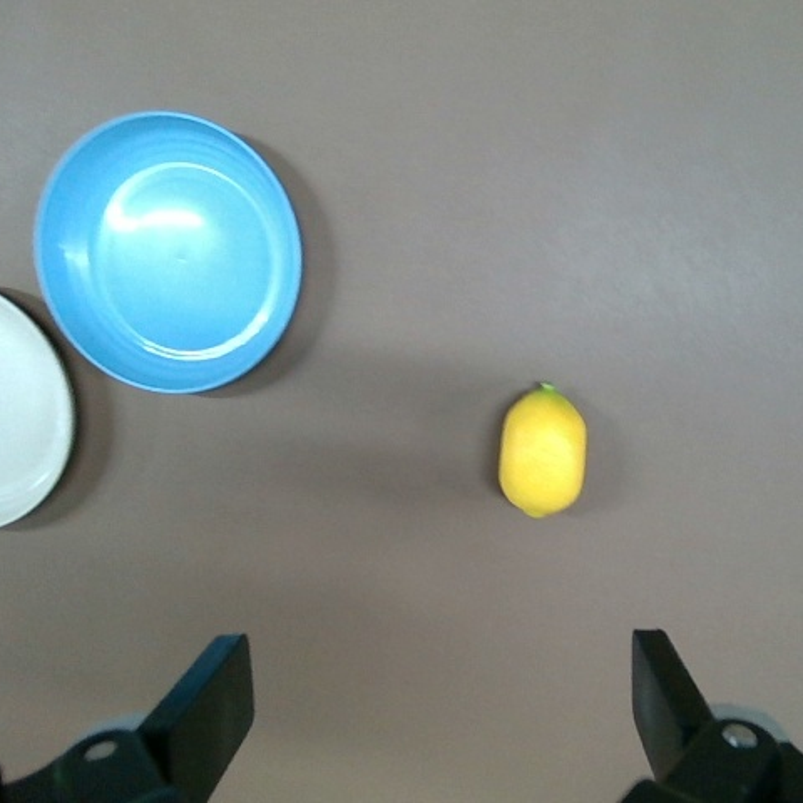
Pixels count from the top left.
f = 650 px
Looking through the camera, the blue plate near (x=171, y=251) is about 47.9 centimetres away.
End to end, the lemon near (x=542, y=439) spans about 9.2 centimetres.
Measured in 3D, the distance from the blue plate near (x=171, y=251) to the lemon near (x=542, y=439) is 30.8 centimetres.
